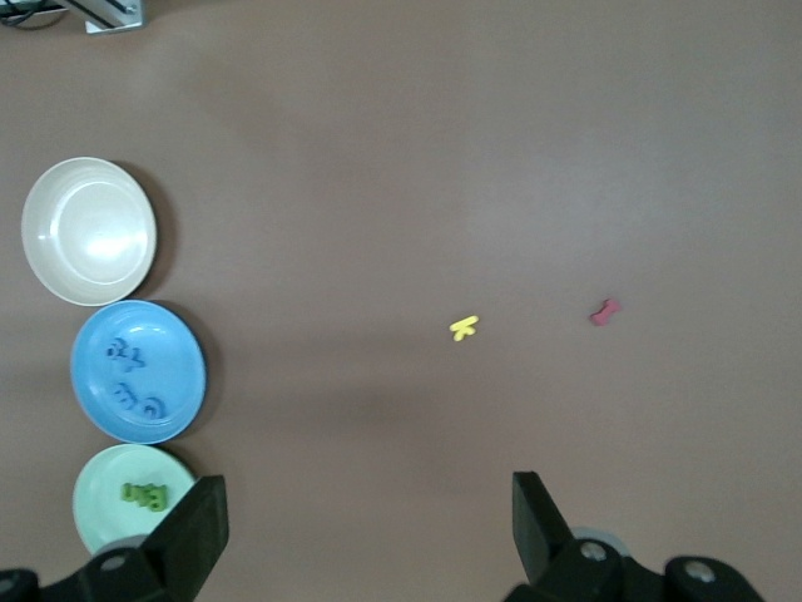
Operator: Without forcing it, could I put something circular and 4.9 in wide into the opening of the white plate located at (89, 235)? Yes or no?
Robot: yes
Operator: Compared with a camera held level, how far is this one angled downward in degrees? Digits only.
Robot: 80
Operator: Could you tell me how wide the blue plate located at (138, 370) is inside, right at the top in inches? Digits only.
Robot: 7.3
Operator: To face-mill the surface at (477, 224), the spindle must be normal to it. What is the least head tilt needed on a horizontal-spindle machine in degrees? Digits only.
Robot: 90
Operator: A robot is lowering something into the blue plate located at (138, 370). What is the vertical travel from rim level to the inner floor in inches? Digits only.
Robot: 0.8
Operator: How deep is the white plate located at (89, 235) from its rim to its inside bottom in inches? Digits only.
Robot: 0.9
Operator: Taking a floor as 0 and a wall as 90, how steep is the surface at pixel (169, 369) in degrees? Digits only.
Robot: 1
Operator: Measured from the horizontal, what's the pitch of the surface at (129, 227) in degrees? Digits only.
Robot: 2
